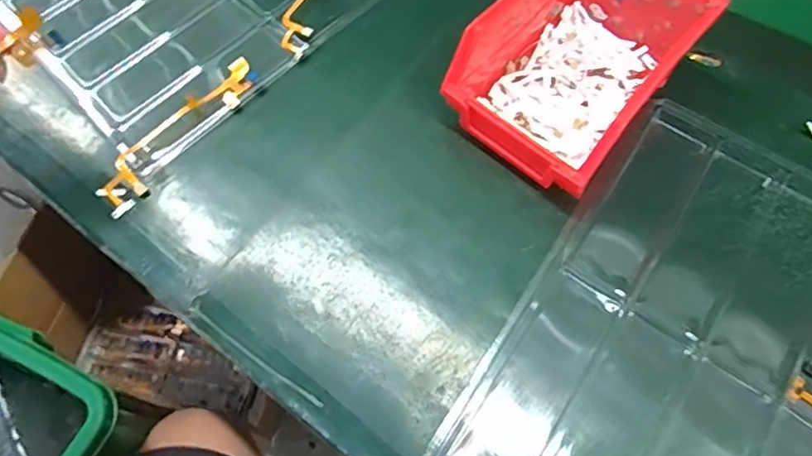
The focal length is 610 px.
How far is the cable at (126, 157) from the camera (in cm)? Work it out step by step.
Opposite edges: (107, 201), (248, 61)
True span ≈ 13.0 cm
Apparent span = √((248 − 107)² + (201 − 61)²) = 199 px
Distance = focal length × true span / apparent span = 610 × 13.0 / 199 = 39.8 cm
